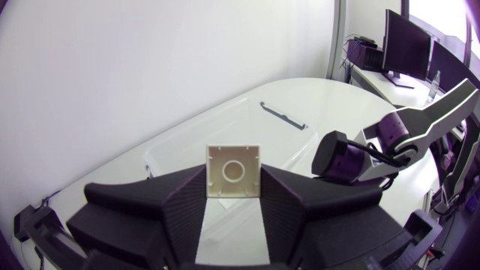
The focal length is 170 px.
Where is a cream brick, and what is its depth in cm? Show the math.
Location: (234, 172)
Edges: (233, 145), (233, 198)
Apparent size = 198 - 145 = 53 px
Actual size ≈ 3.2 cm
Depth = focal length * actual size / apparent size = 170 * 3.2 / 53 = 10.3 cm
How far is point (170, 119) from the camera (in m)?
0.606
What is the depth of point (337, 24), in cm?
67.6
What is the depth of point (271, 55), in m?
0.794
